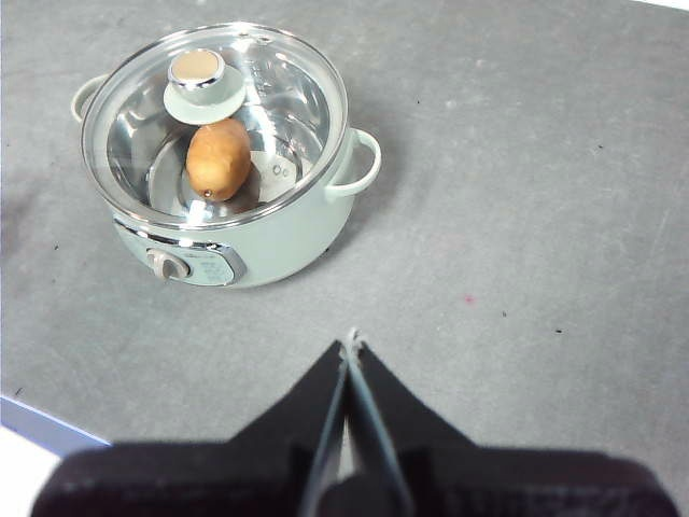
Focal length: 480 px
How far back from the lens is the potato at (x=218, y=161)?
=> 45.1 cm
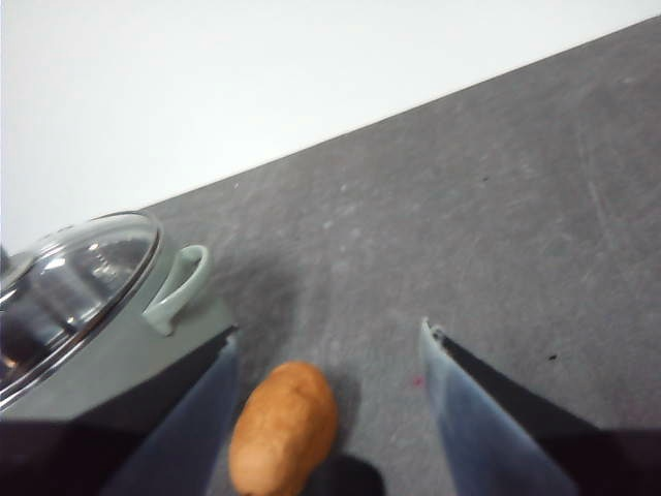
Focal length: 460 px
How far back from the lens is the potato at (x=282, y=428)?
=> 28.1 cm
